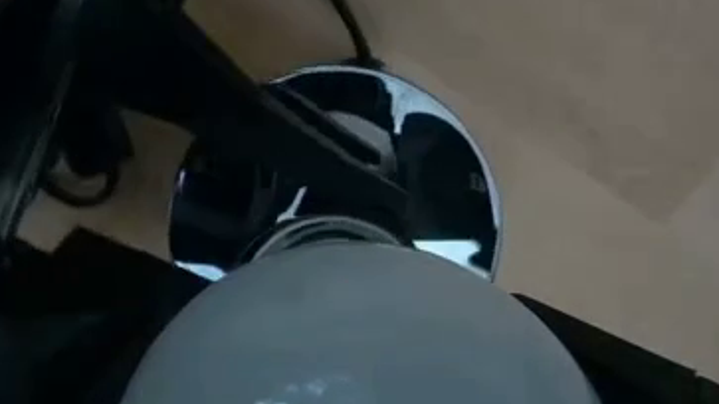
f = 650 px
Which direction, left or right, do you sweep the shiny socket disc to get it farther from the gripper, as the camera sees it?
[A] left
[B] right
[B] right
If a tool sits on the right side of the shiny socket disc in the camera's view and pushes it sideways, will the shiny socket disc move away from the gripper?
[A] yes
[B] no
[B] no
